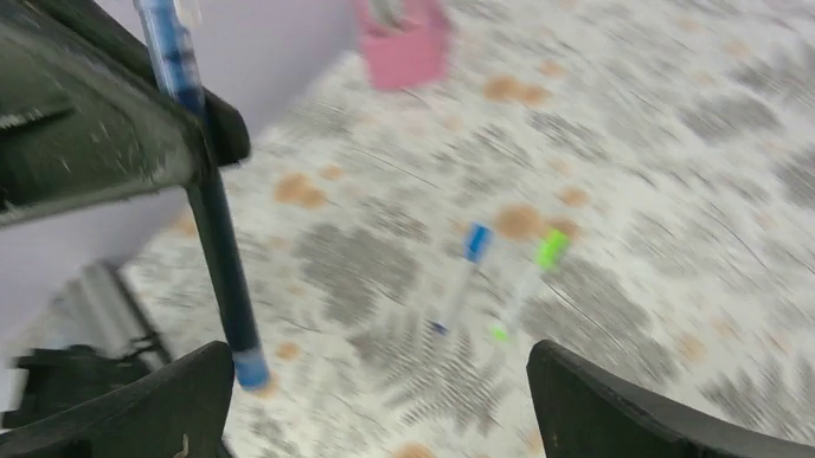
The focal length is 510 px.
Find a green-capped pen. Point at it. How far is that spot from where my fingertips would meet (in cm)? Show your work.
Where the fingertips would meet: pixel (379, 353), depth: about 14.9 cm
Green-capped pen: pixel (553, 243), depth: about 43.6 cm
Forward = object depth - fingertip depth = 43.6 - 14.9 = 28.7 cm
Right of the fingertips: about 14.7 cm
Down from the fingertips: about -5.8 cm
Total distance = sqrt(forward^2 + right^2 + down^2) = sqrt(28.7^2 + 14.7^2 + (-5.8)^2) = 32.8 cm
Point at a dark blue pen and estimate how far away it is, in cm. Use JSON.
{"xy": [166, 34], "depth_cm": 11.3}
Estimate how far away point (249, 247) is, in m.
0.594
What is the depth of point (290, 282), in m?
0.547
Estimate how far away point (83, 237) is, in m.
0.678
